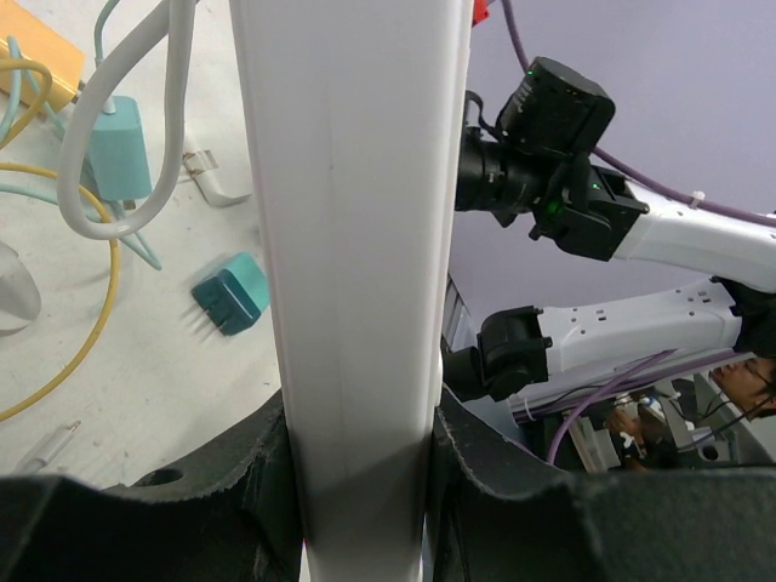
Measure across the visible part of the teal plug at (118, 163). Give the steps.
Real size ≈ 4.5 cm
Edges: (110, 114), (125, 200)
Apparent size = √((125 − 110)² + (200 − 114)²) = 87 px
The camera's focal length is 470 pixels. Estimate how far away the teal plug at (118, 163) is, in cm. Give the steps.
Depth = focal length × real size / apparent size = 470 × 4.5 / 87 = 24.3 cm
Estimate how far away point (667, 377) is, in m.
0.758
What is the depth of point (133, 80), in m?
0.329
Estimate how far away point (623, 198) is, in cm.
38.8
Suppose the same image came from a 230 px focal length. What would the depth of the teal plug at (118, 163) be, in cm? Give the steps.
Depth = focal length × real size / apparent size = 230 × 4.5 / 87 = 11.9 cm
